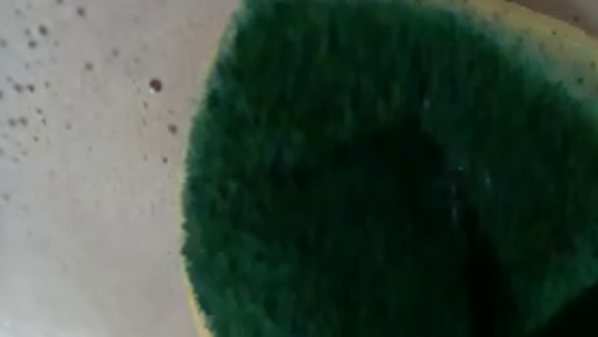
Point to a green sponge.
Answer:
(490, 279)

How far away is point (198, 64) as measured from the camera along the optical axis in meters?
0.093

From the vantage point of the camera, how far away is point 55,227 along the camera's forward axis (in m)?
0.103

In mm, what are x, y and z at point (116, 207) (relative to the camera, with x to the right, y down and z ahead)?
(-24, 5, 101)

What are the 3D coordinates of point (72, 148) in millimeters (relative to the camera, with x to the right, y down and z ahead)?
(-28, -2, 100)

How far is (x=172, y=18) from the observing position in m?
0.092

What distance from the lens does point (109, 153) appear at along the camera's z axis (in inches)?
3.89

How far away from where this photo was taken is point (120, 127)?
97 millimetres

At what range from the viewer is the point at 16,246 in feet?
0.345

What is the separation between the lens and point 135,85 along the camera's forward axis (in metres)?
0.096

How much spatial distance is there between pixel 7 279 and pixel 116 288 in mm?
15

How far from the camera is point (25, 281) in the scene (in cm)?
10.6

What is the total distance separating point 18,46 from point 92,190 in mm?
20
